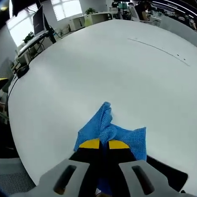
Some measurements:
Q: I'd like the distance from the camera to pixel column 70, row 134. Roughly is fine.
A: 14 cm.
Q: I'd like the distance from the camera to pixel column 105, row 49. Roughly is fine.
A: 28 cm.
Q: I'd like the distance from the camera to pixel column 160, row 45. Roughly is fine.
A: 28 cm.
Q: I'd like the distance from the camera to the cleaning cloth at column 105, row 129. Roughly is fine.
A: 11 cm.
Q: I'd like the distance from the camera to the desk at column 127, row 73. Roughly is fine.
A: 20 cm.
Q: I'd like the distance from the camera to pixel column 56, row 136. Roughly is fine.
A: 14 cm.
